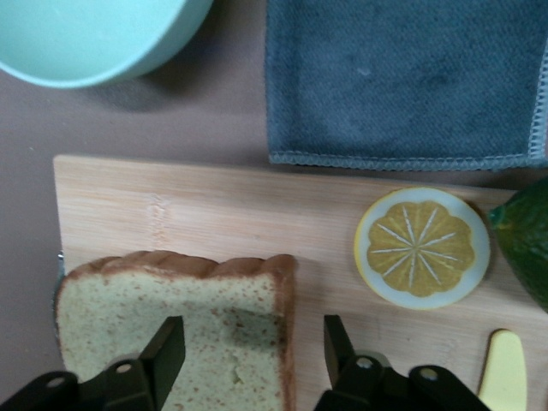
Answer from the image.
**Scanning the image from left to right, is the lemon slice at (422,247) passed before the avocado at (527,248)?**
yes

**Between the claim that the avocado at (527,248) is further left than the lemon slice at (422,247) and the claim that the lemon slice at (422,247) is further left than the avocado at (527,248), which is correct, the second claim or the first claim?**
the second claim

